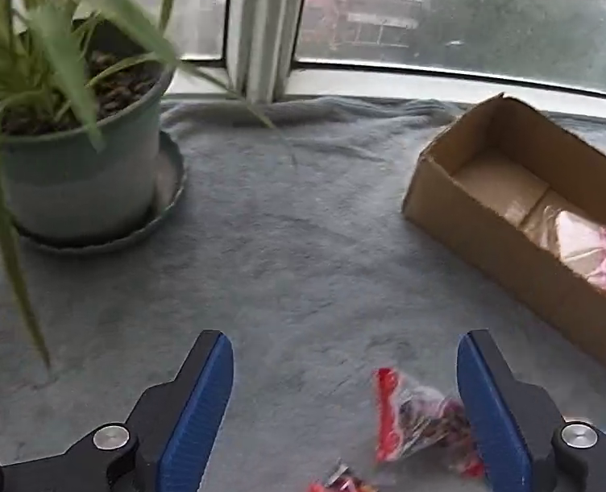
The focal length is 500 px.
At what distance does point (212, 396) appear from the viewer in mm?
98

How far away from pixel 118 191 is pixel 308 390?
0.173 m

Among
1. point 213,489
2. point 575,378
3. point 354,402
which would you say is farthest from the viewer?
point 575,378

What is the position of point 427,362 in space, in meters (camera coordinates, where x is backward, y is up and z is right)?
(-0.315, -0.078, 0.081)

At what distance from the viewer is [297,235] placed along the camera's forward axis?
37.2 cm

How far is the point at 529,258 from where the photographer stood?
0.324 m

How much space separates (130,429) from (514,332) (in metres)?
0.319

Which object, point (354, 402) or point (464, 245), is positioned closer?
point (354, 402)

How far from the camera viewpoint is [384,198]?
0.410 meters

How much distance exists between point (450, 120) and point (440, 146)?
5.38 inches

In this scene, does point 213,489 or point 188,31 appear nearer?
point 213,489

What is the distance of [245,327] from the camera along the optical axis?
12.42 inches

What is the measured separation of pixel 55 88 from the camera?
0.877 feet

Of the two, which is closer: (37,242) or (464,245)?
(37,242)

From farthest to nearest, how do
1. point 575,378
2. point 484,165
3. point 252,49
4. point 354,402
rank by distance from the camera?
point 484,165 → point 252,49 → point 575,378 → point 354,402

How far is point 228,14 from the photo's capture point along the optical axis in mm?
420

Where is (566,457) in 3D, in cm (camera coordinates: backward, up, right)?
(-6.8, -3.6, 4.2)

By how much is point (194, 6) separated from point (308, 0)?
109 mm

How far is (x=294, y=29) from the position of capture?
1.363ft

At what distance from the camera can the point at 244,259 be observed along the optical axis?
350 mm

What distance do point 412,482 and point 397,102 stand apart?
1.222 feet

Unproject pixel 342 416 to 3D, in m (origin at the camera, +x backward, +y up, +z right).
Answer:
(-0.285, -0.103, 0.022)

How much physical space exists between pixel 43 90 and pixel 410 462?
12.11 inches
